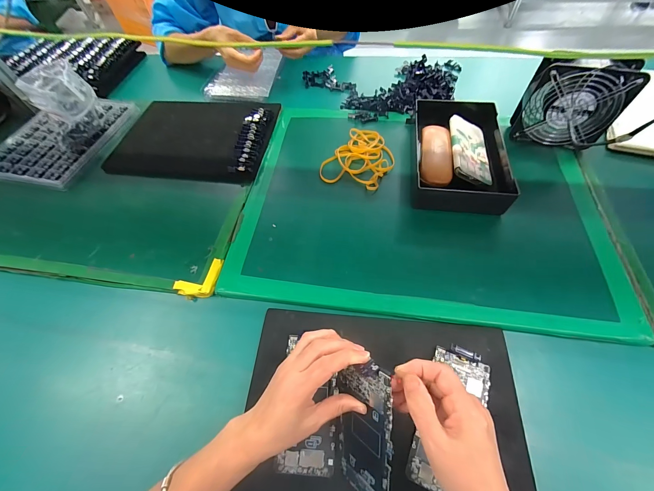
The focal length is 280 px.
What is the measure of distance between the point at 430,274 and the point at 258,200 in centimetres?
33.5

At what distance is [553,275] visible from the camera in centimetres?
43.6

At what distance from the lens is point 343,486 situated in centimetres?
31.6

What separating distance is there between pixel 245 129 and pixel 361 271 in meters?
0.402

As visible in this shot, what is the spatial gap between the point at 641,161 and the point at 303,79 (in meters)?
0.765

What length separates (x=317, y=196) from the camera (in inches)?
20.99

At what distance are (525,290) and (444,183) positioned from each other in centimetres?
21.5

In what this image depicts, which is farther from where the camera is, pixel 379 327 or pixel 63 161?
pixel 63 161

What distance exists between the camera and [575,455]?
457 millimetres

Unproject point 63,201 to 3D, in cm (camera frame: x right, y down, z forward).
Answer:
(-50.1, -8.3, 53.1)

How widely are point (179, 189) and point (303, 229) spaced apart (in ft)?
0.928

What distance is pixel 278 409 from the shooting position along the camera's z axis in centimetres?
25.8

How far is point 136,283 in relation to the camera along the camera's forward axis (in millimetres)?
461

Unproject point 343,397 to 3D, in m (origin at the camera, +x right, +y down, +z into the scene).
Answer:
(0.017, 0.152, 0.279)

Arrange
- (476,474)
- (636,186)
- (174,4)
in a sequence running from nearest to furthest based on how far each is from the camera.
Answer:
(476,474) → (636,186) → (174,4)

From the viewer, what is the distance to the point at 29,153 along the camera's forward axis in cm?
58.8

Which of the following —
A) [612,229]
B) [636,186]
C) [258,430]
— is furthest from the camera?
[636,186]

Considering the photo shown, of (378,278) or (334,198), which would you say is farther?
(334,198)

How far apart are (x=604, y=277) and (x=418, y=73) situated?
56.2 cm

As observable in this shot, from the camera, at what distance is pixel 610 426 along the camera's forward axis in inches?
17.13

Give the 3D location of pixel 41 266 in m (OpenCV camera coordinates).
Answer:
(-0.489, 0.036, 0.478)

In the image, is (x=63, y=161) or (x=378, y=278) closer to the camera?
(x=378, y=278)

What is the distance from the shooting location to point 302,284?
44.2cm
